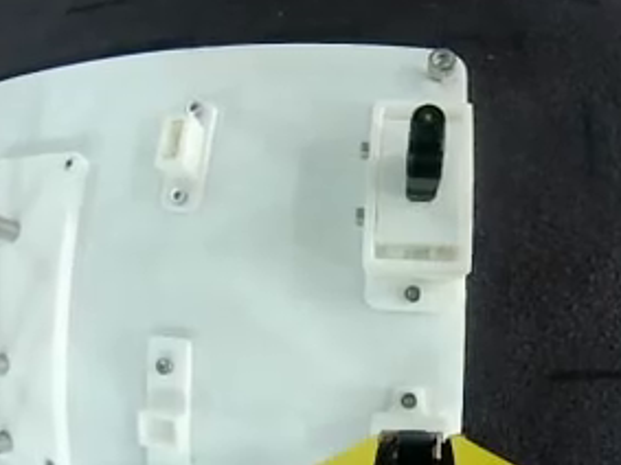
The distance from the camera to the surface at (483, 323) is 0.140 meters.
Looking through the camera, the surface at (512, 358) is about 0.136 meters away.
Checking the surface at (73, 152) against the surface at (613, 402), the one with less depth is the surface at (613, 402).
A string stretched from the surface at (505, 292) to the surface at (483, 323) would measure 0.013 meters.
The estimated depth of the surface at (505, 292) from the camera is 0.141 meters.
